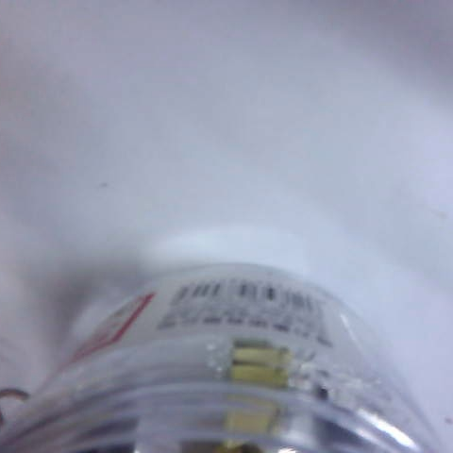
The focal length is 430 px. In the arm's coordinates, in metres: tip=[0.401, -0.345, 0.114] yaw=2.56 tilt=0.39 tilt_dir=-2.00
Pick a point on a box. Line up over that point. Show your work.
Box: at (238, 377)
Going straight down, the gripper lands at: (239, 348)
Offset right in the picture ≈ 0.005 m
Offset up in the picture ≈ 0.013 m (measured in the arm's xy plane; from this camera angle, the point appears below the landing spot)
Picture right, in the arm's axes = (cos(yaw), sin(yaw)) = (cos(2.56), sin(2.56)) = (-0.836, 0.549)
Picture up, in the arm's axes = (-sin(yaw), cos(yaw)) = (-0.549, -0.836)
Move = offset right * picture right + offset up * picture up = 0.005 * (-0.836, 0.549) + 0.013 * (-0.549, -0.836) = (-0.011, -0.008) m
Goal = tip + move = (0.401, -0.345) + (-0.011, -0.008) = (0.390, -0.353) m
Distance to move = sqrt((-0.011)^2 + (-0.008)^2) = 0.014 m
Lined up before moving (within 0.02 m)? 0.014 < 0.02, so yes
